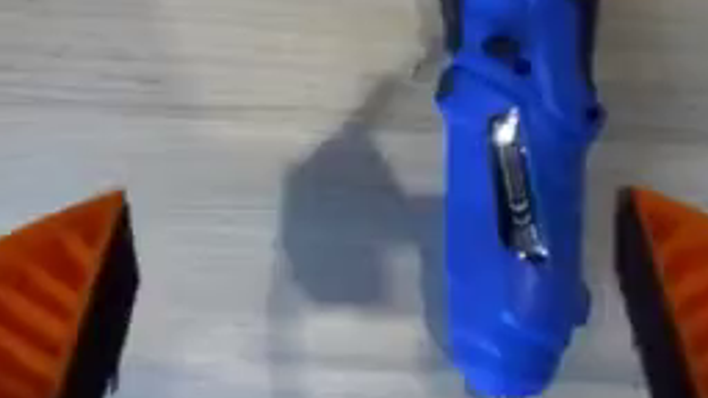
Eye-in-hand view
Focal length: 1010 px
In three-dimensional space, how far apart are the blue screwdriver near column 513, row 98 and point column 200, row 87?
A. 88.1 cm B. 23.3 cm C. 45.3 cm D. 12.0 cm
D.
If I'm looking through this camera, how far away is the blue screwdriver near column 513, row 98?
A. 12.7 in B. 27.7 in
A.
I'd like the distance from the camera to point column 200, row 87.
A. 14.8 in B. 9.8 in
A.
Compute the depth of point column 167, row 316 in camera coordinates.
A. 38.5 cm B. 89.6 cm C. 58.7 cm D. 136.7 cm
A.
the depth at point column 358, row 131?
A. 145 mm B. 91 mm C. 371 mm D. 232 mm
C.
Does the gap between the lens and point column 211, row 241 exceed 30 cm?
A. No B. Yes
B.
